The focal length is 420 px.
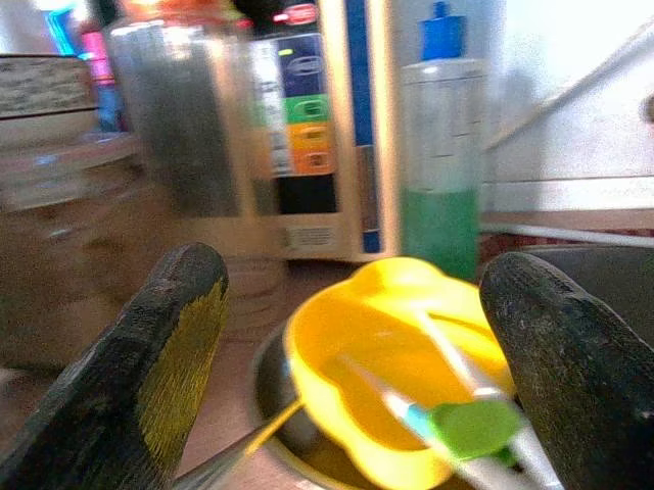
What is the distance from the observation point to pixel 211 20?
0.803ft

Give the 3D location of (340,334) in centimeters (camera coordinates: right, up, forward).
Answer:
(0.6, -5.2, 24.1)

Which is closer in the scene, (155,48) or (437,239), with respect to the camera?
(155,48)

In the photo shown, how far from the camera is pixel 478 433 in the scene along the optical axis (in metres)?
0.124

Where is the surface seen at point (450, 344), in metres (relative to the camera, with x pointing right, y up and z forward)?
(0.055, -0.046, 0.189)

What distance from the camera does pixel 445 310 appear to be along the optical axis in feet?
0.771

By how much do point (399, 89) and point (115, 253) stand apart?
218 millimetres

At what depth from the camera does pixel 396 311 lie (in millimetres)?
249

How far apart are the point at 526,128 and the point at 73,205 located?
1.418ft

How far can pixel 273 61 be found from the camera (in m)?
0.294

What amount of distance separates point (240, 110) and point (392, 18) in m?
0.120

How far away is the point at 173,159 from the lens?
0.268 metres

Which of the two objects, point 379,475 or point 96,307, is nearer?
point 379,475

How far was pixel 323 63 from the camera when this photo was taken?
0.289 metres

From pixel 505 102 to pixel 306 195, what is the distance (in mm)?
262

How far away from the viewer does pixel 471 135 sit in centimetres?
29.0

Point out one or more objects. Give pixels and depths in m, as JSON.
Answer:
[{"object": "green handle", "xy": [464, 430], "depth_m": 0.125}]

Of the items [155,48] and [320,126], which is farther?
[320,126]
